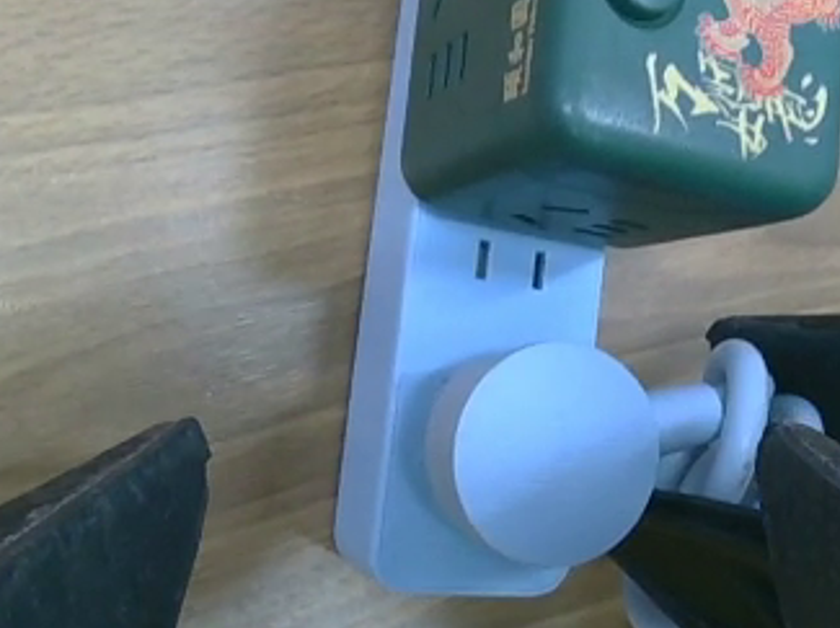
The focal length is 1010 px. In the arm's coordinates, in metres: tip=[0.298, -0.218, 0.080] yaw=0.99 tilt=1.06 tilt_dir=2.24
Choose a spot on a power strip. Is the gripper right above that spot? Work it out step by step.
Power strip: at (458, 293)
Where the gripper would land: (452, 441)
Error right in the image ≈ 0.016 m
Error up in the image ≈ 0.027 m
Image right, in the arm's axes = (cos(yaw), sin(yaw)) = (cos(0.99), sin(0.99)) = (0.549, 0.836)
Image up, in the arm's axes = (-sin(yaw), cos(yaw)) = (-0.836, 0.549)
Move = error right × image right + error up × image up = 0.016 × (0.549, 0.836) + 0.027 × (-0.836, 0.549) = (-0.014, 0.028) m
Target = tip + move = (0.298, -0.218) + (-0.014, 0.028) = (0.284, -0.190) m
Length of the move = √((-0.014)² + 0.028²) = 0.031 m
Lined up (within 0.02 m)? 0.031 ≥ 0.02, so no
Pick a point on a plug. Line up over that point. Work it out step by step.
Plug: at (631, 45)
Where the gripper would land: (452, 441)
Error right in the image ≈ 0.014 m
Error up in the image ≈ 0.056 m
Image right, in the arm's axes = (cos(yaw), sin(yaw)) = (cos(0.99), sin(0.99)) = (0.549, 0.836)
Image up, in the arm's axes = (-sin(yaw), cos(yaw)) = (-0.836, 0.549)
Move = error right × image right + error up × image up = 0.014 × (0.549, 0.836) + 0.056 × (-0.836, 0.549) = (-0.039, 0.042) m
Target = tip + move = (0.298, -0.218) + (-0.039, 0.042) = (0.259, -0.176) m
Length of the move = √((-0.039)² + 0.042²) = 0.057 m
Lined up already (within 0.02 m)? 0.057 ≥ 0.02, so no
